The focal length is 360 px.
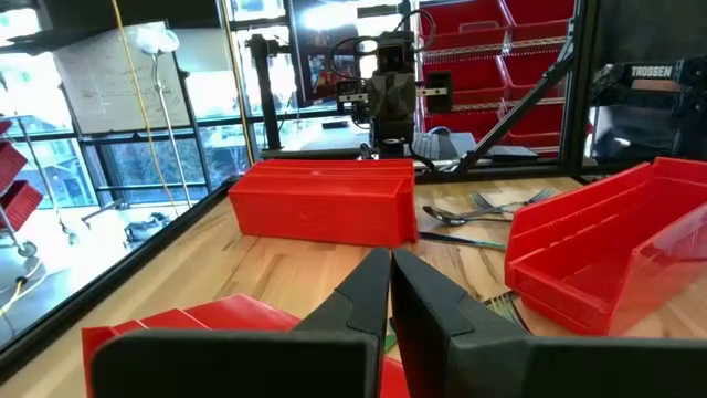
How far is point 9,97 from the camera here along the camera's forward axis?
2.918m

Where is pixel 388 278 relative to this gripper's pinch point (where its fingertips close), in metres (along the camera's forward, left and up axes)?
(-0.027, 0.003, 0.002)

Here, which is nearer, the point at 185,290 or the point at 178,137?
the point at 185,290

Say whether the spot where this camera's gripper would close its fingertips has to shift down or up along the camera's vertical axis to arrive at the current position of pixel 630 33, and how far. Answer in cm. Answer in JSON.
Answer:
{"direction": "up", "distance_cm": 32.7}

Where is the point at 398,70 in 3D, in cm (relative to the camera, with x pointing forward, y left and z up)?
(57.6, -6.6, 21.4)

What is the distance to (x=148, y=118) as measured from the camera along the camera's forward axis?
3222mm

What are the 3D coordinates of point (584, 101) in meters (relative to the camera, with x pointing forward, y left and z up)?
(0.671, -0.432, 0.193)

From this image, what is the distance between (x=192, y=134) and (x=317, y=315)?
3.673 m

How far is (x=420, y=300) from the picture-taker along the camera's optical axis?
0.072m

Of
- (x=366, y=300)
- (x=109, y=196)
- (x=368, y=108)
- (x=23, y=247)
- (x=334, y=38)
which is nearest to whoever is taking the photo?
(x=366, y=300)

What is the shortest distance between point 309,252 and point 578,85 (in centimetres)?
58.2

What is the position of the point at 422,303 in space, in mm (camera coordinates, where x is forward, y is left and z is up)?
(70, -13, -20)

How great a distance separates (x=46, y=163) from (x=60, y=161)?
0.334ft

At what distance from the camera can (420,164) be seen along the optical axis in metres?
0.798

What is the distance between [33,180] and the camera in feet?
10.164

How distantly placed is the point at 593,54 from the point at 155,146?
355.2 centimetres

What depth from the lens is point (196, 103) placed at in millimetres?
3290

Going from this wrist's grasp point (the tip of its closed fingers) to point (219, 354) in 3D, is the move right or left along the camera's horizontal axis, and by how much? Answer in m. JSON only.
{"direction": "left", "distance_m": 0.024}

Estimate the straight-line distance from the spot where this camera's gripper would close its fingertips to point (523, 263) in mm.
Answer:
280

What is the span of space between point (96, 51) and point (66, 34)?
22.2cm

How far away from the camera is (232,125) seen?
133.21 inches

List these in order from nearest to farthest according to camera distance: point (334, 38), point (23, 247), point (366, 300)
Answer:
point (366, 300) < point (334, 38) < point (23, 247)

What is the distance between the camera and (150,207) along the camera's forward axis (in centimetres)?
347.3

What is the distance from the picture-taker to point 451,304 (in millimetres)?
69

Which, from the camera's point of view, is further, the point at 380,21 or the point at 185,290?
the point at 380,21

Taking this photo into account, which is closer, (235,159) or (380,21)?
(380,21)

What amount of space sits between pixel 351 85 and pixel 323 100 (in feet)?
2.125
